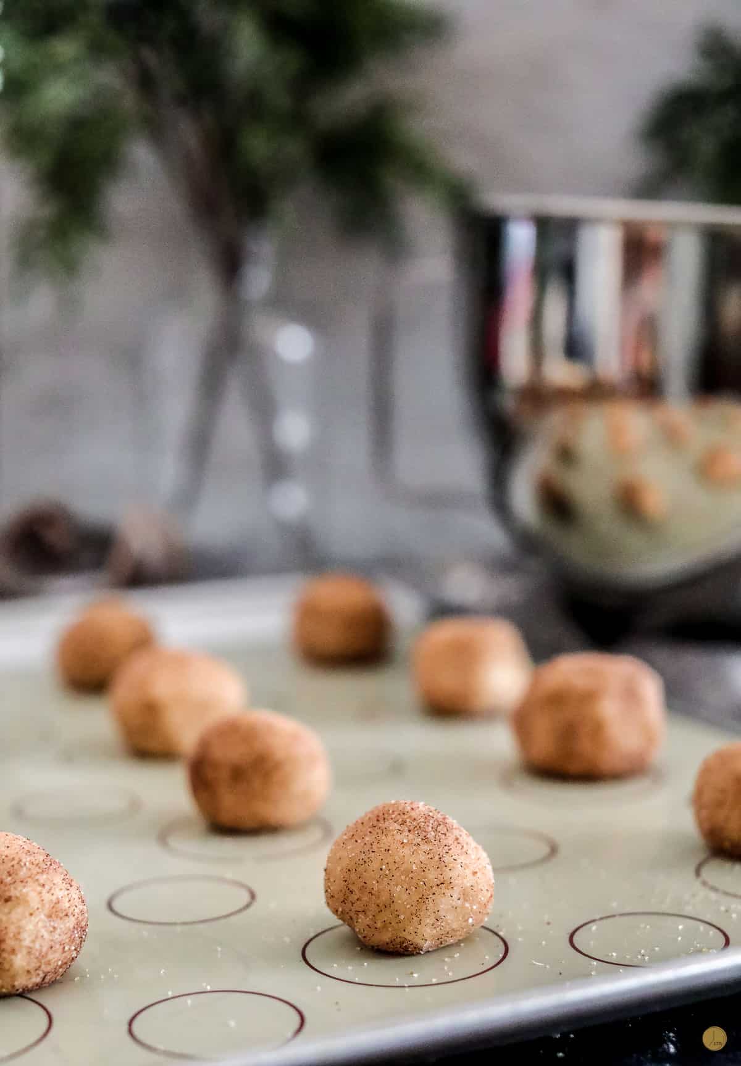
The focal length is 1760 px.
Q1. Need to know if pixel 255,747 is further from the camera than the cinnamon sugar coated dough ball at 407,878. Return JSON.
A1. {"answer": true}

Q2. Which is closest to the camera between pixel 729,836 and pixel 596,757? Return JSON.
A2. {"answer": "pixel 729,836"}

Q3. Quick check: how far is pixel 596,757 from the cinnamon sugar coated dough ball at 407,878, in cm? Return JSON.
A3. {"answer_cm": 12.0}

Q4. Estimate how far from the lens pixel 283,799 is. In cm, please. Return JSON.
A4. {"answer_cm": 43.4}

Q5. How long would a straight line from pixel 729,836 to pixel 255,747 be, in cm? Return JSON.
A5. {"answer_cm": 11.8}

